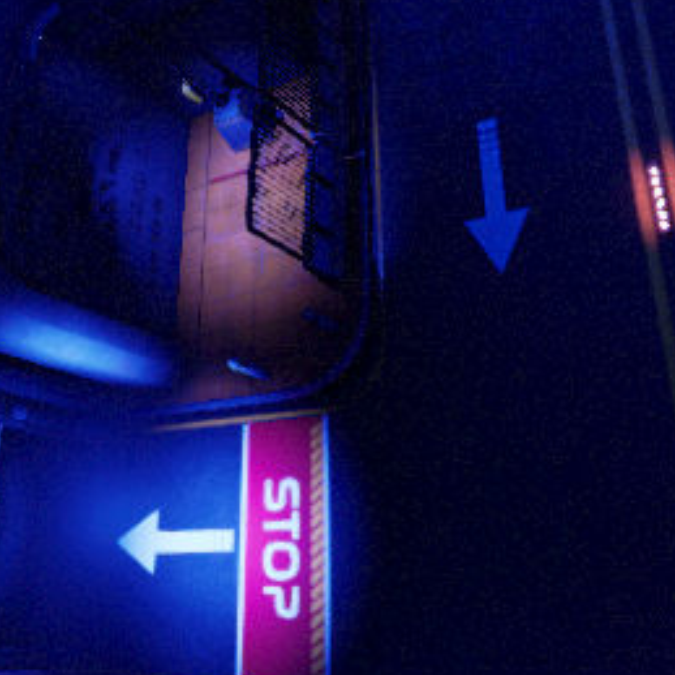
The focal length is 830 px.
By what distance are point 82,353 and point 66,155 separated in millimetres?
3860

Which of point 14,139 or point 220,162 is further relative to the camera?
point 220,162

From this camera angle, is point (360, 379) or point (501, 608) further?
point (360, 379)

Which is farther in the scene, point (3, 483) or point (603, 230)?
point (3, 483)

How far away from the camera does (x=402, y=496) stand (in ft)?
47.0

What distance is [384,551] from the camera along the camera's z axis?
14264 millimetres

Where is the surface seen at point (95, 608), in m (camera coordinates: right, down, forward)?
(-4.93, 5.25, 17.10)

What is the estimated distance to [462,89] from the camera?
1552cm

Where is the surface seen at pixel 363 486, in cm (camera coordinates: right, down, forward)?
(33, 237, 1472)

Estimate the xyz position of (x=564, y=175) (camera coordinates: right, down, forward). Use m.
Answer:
(3.67, -2.77, 14.13)

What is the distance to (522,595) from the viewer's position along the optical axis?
42.8 feet

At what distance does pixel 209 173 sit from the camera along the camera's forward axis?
18.2 meters

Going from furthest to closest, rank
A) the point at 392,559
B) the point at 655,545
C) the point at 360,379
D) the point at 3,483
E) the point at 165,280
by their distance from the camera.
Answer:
the point at 165,280 > the point at 3,483 > the point at 360,379 > the point at 392,559 > the point at 655,545

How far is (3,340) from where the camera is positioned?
13.8 metres

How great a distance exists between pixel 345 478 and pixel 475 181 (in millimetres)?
5651

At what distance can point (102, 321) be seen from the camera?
50.1 feet

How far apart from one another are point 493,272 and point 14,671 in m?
10.8

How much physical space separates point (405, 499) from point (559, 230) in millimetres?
5009

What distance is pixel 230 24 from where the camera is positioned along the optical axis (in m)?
15.6

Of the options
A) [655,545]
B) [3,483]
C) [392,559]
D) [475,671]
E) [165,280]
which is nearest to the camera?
[655,545]

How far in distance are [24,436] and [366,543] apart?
288 inches

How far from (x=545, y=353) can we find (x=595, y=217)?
2.30 m

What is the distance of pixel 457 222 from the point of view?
1494 centimetres
